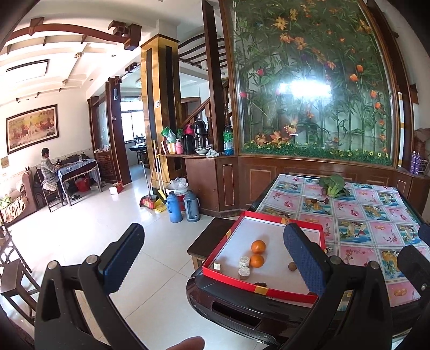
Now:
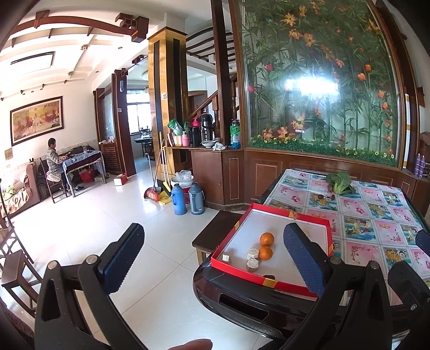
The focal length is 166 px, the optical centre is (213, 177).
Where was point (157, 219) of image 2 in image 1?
[153, 226]
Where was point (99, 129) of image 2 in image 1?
[93, 137]
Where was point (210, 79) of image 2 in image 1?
[203, 85]
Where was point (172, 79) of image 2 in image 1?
[164, 86]
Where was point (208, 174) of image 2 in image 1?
[203, 181]
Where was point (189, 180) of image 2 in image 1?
[184, 188]
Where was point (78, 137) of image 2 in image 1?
[74, 145]
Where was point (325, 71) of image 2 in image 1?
[317, 73]
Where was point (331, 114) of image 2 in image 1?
[324, 117]
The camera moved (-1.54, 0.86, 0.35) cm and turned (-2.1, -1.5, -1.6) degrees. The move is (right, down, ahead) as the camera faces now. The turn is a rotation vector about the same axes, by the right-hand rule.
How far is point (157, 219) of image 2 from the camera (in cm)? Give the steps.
Same point in image 1: (153, 226)
Lens distortion: too large to triangulate
Depth by eye ≈ 184.9 cm
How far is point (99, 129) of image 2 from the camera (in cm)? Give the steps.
Same point in image 1: (93, 137)
Lens distortion: too large to triangulate
Depth by eye ≈ 375.3 cm
